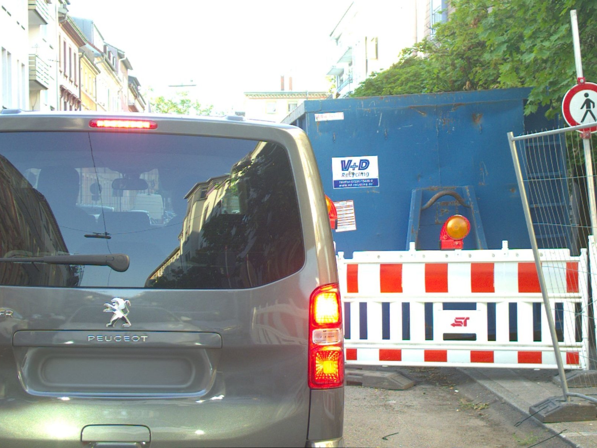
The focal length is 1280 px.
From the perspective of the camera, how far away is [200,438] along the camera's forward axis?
4810mm

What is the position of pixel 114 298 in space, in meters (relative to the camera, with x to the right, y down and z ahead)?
(-0.69, 0.28, 4.81)

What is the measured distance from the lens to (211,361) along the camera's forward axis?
15.9ft

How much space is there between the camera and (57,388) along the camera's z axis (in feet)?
15.6

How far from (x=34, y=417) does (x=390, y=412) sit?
17.9 feet

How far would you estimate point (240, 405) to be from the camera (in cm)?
485

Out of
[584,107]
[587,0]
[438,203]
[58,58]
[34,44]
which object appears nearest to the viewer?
[584,107]

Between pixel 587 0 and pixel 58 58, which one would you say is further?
pixel 58 58

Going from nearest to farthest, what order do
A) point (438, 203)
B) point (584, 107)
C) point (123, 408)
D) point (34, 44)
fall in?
point (123, 408), point (584, 107), point (438, 203), point (34, 44)

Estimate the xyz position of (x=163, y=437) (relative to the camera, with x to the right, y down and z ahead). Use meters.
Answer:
(-0.51, 0.80, 4.82)

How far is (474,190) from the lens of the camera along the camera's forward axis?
1246cm

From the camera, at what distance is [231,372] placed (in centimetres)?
482

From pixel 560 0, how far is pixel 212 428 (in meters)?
7.27

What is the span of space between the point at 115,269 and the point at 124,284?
11 cm

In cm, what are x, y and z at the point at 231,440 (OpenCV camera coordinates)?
(-25, 81, 484)

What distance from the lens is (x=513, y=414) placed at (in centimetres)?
976

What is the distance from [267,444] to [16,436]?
0.93 m

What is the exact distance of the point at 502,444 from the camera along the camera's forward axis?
28.0 feet

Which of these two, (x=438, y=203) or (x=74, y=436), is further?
(x=438, y=203)

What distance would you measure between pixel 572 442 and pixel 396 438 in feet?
4.02

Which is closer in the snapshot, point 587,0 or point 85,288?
point 85,288

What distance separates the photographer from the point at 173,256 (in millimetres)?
4812

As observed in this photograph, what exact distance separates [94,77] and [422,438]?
6622cm
